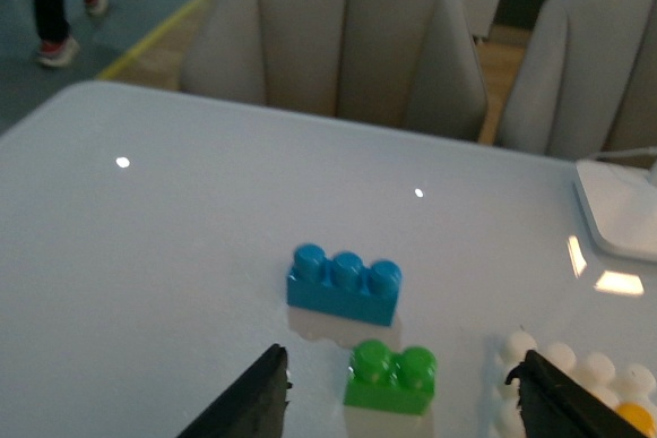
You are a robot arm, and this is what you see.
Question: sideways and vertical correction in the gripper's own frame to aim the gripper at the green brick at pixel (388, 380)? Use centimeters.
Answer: You'd move 1.1 cm to the right and 15.9 cm down.

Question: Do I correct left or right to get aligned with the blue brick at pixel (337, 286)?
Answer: It's left for the blue brick at pixel (337, 286).

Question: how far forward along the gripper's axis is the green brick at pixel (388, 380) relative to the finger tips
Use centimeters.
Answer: 15.9 cm.

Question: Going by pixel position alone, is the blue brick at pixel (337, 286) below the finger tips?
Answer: No.

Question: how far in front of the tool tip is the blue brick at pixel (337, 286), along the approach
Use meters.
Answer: About 0.238 m, forward only.

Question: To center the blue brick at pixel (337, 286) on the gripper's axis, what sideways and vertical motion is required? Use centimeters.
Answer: To center the blue brick at pixel (337, 286) on the tool axis, the gripper moves 2.7 cm to the left and 13.1 cm down.

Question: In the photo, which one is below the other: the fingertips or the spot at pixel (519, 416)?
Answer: The spot at pixel (519, 416) appears below the fingertips in the photo.

